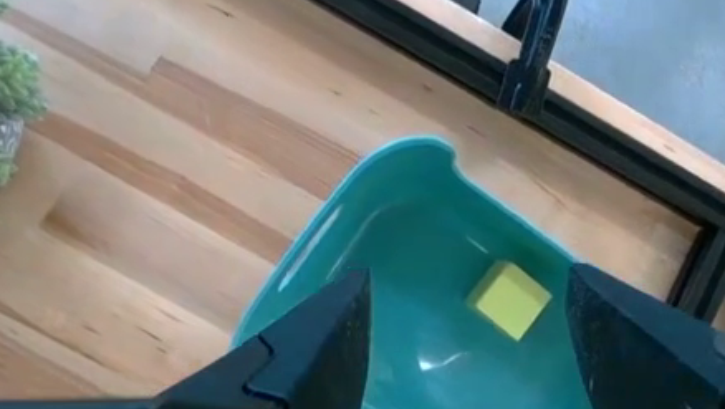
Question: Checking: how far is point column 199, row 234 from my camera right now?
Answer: ~31.1 cm

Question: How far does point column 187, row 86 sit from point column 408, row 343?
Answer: ~19.2 cm

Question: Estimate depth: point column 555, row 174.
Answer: ~31.0 cm

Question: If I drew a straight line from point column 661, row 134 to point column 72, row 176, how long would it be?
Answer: ~34.1 cm

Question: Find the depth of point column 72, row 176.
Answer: ~31.4 cm

